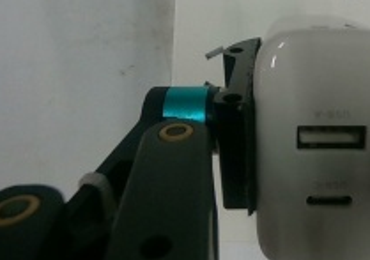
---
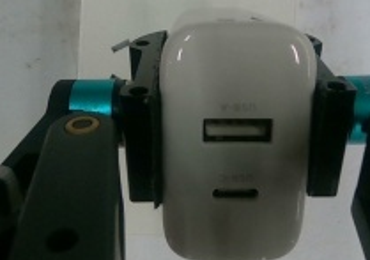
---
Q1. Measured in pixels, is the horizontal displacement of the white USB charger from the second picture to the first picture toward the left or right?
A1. Right.

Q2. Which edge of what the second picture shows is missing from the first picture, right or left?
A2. Right.

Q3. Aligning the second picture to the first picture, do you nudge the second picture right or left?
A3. Right.

